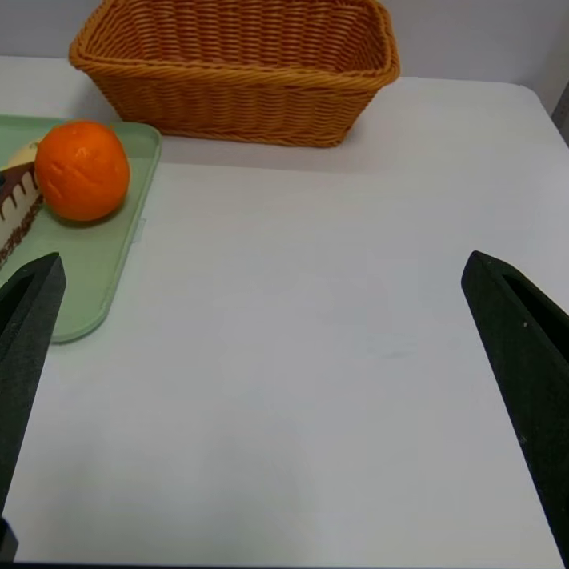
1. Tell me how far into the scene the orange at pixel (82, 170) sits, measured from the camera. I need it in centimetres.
~38.1 cm
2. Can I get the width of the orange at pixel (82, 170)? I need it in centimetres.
~6.9 cm
